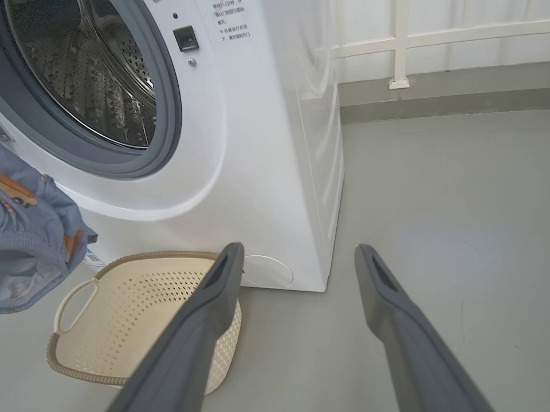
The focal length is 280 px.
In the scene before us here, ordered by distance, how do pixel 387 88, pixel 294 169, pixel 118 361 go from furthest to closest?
pixel 387 88, pixel 118 361, pixel 294 169

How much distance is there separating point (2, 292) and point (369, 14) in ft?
3.493

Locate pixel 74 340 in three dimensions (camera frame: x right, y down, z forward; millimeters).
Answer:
(-342, 230, 485)

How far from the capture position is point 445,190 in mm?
656

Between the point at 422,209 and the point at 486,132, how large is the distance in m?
0.383

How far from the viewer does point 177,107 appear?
1.161 feet

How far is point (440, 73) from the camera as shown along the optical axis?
0.973 meters

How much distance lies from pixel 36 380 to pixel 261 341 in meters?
0.477

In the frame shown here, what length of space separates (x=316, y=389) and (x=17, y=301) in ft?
1.297

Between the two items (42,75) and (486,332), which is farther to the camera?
(42,75)

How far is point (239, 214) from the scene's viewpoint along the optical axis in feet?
1.409

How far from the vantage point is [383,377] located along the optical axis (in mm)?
409

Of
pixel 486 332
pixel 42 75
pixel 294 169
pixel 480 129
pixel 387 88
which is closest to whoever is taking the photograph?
pixel 294 169

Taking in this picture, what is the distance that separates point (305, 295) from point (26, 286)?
1.367ft

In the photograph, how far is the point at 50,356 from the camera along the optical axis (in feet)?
1.399

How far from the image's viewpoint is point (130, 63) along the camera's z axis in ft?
1.994

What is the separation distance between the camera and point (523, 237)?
0.512m

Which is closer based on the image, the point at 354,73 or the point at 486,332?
the point at 486,332

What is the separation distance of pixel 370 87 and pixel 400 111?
0.171 meters

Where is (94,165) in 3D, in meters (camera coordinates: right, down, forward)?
(-0.292, -0.066, 0.465)

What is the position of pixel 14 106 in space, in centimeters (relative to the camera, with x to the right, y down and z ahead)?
(-39.8, -15.3, 42.9)

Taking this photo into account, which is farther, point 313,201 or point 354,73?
point 354,73

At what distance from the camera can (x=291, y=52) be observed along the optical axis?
1.008 ft
